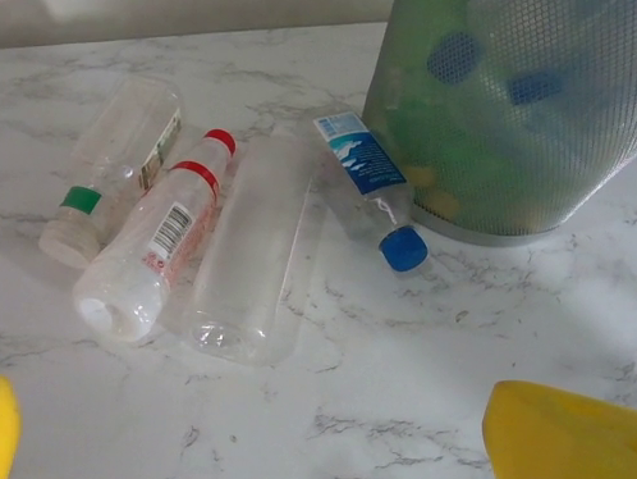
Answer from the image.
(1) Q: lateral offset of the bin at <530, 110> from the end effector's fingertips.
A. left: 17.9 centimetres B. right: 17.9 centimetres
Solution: B
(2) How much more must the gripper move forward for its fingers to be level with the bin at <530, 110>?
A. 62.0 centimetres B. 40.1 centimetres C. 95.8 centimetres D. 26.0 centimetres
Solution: D
